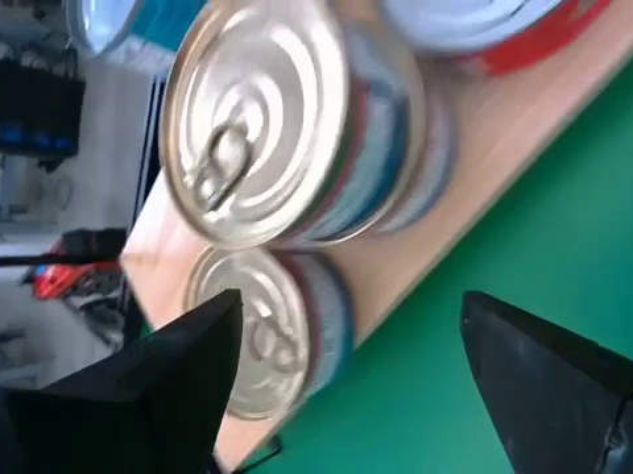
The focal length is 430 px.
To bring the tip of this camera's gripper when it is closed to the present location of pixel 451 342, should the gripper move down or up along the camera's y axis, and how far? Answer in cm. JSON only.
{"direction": "down", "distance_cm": 3.6}

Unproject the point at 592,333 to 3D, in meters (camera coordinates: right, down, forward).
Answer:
(0.119, 0.042, 0.185)

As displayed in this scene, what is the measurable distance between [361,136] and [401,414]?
0.589 feet

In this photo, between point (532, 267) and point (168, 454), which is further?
point (532, 267)

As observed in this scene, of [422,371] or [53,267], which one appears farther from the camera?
[53,267]

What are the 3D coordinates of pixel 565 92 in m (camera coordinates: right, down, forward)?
(0.089, -0.051, 0.153)

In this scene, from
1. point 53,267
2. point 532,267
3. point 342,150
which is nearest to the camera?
point 342,150

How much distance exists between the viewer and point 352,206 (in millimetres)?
138

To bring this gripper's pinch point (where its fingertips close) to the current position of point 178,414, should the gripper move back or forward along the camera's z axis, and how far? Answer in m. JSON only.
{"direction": "back", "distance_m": 0.032}

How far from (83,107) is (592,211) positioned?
116.14 inches

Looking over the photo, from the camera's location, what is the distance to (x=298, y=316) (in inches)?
7.19

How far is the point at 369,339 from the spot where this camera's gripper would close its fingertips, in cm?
15.2

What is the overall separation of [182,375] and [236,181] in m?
0.079

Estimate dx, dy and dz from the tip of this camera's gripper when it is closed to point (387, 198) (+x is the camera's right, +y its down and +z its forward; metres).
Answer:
(0.017, -0.034, 0.041)

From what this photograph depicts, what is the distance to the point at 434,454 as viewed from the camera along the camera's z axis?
0.756ft

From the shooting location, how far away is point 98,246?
1.771 m

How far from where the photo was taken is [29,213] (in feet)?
9.851

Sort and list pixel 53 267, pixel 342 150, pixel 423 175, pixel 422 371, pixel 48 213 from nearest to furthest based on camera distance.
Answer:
1. pixel 342 150
2. pixel 423 175
3. pixel 422 371
4. pixel 53 267
5. pixel 48 213

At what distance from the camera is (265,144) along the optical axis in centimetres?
13.5

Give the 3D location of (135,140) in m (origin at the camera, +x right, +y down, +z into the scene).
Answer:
(-0.936, -0.500, 2.178)

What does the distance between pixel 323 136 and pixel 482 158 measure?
3.24 inches

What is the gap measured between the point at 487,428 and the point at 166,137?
202 millimetres

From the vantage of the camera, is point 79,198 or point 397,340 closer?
point 397,340

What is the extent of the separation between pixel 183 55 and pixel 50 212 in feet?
10.886

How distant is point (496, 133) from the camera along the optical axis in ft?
0.549

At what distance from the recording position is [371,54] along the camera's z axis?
0.427 feet

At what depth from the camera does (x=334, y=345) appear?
0.198 metres
